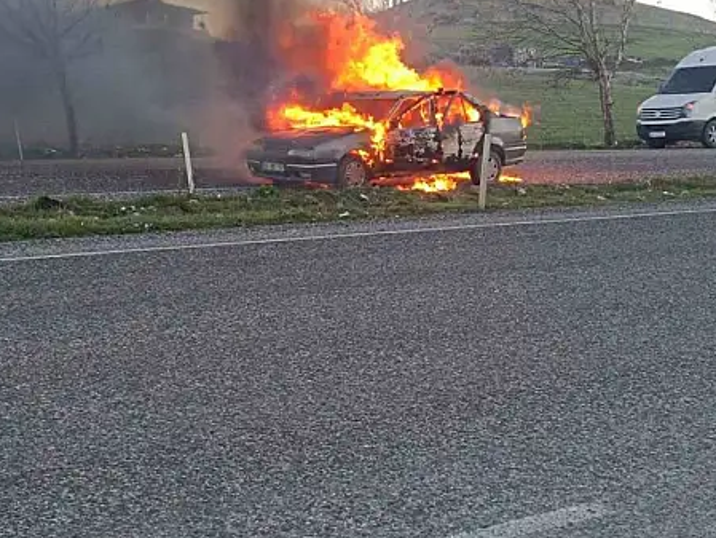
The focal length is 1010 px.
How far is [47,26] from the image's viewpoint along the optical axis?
867 inches

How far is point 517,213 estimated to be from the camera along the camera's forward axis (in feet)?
38.7

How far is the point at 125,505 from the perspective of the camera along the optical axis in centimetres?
355

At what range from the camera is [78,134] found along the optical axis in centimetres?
2406

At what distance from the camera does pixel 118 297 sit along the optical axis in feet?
22.7

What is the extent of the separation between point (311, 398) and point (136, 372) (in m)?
0.98

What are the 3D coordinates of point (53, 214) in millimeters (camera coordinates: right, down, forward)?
(-3271, -584, 11024)

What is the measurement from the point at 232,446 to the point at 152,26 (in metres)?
19.8

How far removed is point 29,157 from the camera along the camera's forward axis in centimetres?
2226

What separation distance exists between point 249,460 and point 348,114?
11094 mm

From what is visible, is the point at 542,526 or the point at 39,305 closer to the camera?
the point at 542,526

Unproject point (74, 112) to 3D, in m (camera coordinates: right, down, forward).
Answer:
(-6.43, -3.54, 23.21)

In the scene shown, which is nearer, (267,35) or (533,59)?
(267,35)

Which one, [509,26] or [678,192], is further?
[509,26]

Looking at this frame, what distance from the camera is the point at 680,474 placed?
151 inches

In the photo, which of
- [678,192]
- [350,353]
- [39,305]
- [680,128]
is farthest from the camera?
[680,128]

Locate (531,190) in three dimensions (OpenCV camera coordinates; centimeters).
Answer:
(233, -105, 1345)

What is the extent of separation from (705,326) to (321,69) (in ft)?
41.8

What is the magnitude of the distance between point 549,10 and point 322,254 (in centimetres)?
1991

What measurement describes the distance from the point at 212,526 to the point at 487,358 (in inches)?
94.2

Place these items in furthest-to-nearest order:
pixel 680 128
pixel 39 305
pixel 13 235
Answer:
pixel 680 128 > pixel 13 235 > pixel 39 305

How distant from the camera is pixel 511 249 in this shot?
9.02 m

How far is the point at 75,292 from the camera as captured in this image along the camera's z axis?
703 cm
